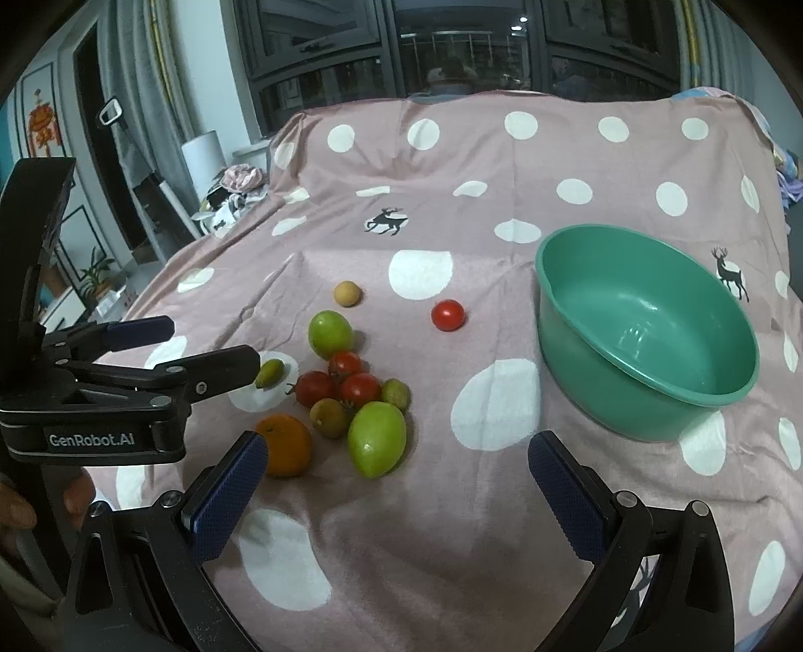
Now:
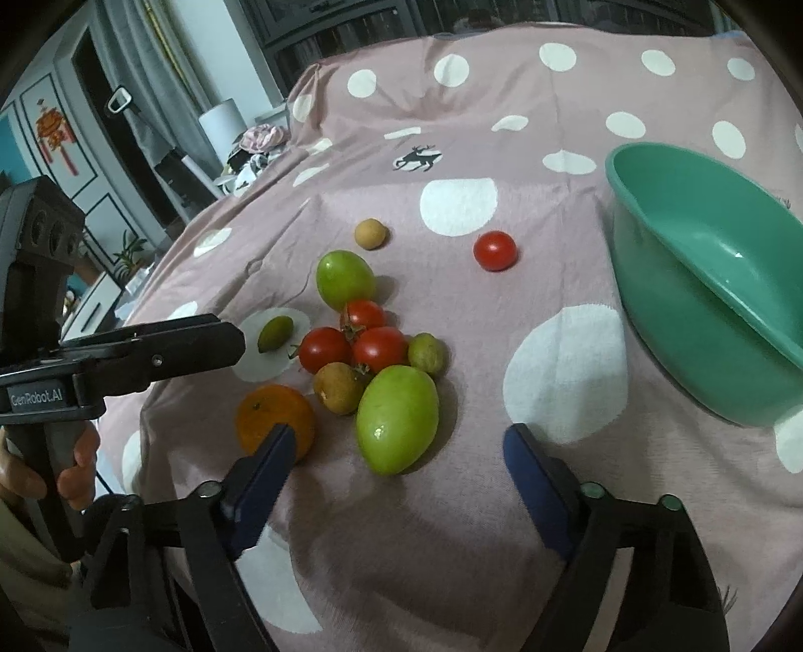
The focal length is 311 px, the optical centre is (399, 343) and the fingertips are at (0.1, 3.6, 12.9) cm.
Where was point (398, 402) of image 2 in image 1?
[378, 427]
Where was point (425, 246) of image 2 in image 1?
[394, 307]
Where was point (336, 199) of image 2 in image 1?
[317, 258]
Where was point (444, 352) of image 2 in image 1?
[409, 392]
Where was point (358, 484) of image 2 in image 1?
[349, 486]
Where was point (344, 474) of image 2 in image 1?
[338, 479]
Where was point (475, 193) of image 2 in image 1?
[435, 264]
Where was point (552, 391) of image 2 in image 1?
[485, 419]
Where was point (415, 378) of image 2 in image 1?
[389, 411]
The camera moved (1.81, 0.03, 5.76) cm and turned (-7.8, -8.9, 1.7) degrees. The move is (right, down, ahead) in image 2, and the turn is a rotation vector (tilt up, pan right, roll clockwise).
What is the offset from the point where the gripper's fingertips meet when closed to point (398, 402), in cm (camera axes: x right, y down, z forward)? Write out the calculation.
Same point in image 1: (378, 427)
Lens distortion: small
With the camera's turn undone = (378, 427) rotated by (7.8, 8.9, -1.7) degrees = (428, 383)
Parallax in x = 428 - 398 = 30 px
Pixels from centre = 428 - 399 = 29 px
Depth = (focal length * move right - pixels from centre * move ahead) / parallax = (311 * 1.81 - 29 * 5.76) / 30 = (562.91 - 167.04) / 30 = 395.87 / 30 = 13.2 cm
Right of the camera = (x - centre x) * depth / focal length = (398 - 399) * 13.2 / 311 = 0.0 cm
Down from the camera = (y - centre y) * depth / focal length = (402 - 343) * 13.2 / 311 = 2.5 cm
Offset = (right, down, depth) - fingertips = (0.0, 2.5, 13.2) - (0.1, 3.6, 12.9) = (-0.1, -1.1, 0.3) cm
Between the fingers? maybe
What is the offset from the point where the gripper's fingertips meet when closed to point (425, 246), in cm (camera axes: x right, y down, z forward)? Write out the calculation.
Same point in image 1: (394, 307)
Lens distortion: too large to triangulate
Depth by eye: about 24.2 cm
Right of the camera: about 2.2 cm
Down from the camera: about -7.8 cm
Offset = (right, down, depth) - fingertips = (2.2, -7.8, 24.2) - (0.1, 3.6, 12.9) = (2.1, -11.4, 11.3) cm
Between the fingers? no
